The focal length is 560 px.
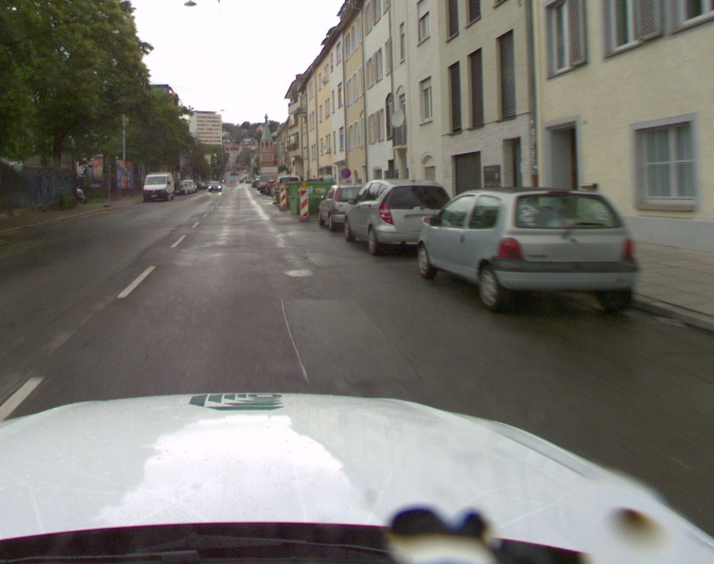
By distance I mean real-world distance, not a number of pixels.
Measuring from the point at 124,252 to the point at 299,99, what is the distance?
200 ft

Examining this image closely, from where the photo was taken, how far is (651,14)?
11.0 meters

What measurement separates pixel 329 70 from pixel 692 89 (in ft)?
128

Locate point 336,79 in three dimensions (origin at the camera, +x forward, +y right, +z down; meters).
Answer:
(43.07, -1.60, -15.46)

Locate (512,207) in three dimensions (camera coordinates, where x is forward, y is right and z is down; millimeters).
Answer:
(6974, 1696, -871)

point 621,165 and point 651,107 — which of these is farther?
point 621,165

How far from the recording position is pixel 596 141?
13.2 m

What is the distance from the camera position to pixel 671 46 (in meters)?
10.8

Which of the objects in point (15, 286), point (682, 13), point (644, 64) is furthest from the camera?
point (644, 64)

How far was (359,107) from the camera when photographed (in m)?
35.8

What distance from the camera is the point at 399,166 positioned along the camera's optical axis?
28.2 metres

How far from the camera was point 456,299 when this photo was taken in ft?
25.8

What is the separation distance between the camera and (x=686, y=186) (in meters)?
11.2

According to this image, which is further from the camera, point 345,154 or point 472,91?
point 345,154

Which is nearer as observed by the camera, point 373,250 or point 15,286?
point 15,286

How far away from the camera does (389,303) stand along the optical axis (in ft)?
24.8

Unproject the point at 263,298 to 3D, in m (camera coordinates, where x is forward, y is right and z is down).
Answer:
(7.47, -1.25, 0.22)

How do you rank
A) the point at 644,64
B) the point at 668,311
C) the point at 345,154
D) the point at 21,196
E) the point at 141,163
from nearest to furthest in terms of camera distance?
the point at 668,311
the point at 644,64
the point at 21,196
the point at 345,154
the point at 141,163

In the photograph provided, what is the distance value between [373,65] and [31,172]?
64.2ft

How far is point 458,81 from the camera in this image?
19590 millimetres

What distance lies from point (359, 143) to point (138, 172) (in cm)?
2891

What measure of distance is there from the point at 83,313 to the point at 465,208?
5.07m

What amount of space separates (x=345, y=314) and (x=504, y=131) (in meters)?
11.4
